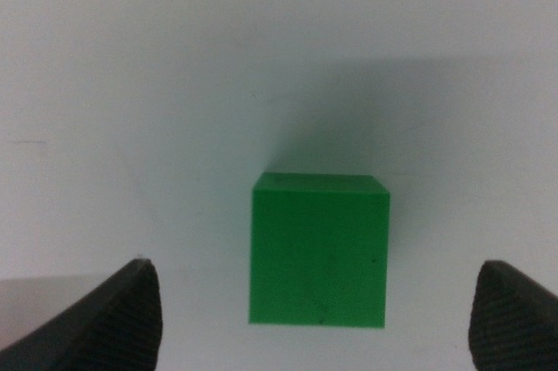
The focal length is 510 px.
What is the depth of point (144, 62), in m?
0.22
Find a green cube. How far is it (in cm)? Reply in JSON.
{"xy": [320, 212], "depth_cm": 18.0}
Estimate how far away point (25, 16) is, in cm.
22.0
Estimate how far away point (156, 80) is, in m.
0.22
